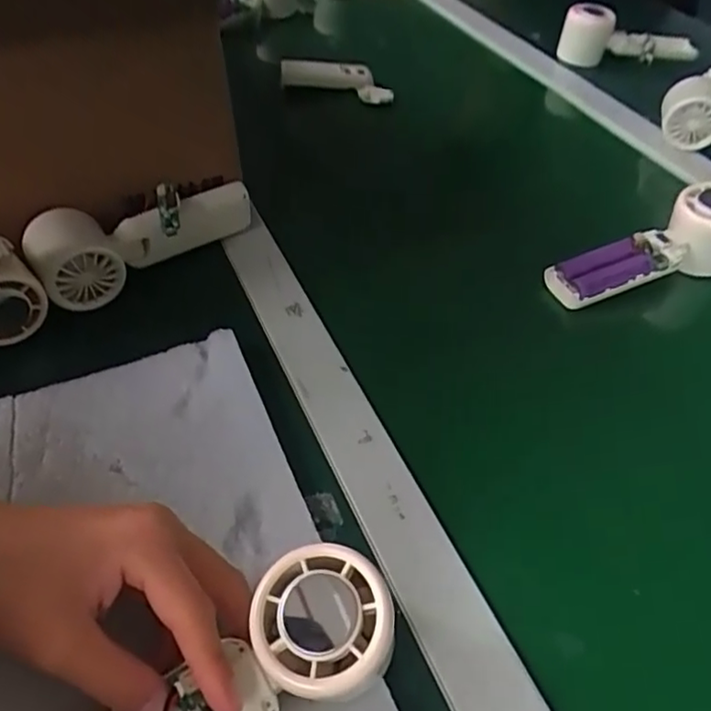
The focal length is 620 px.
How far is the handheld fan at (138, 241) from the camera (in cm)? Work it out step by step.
Endpoints: (29, 265), (250, 222)
Real size ~ 16.9 cm
Size in the image = sqrt((250 - 29)**2 + (265 - 222)**2) = 225 px
Distance from the camera = focal length * real size / size in the image = 620 * 16.9 / 225 = 46.6 cm
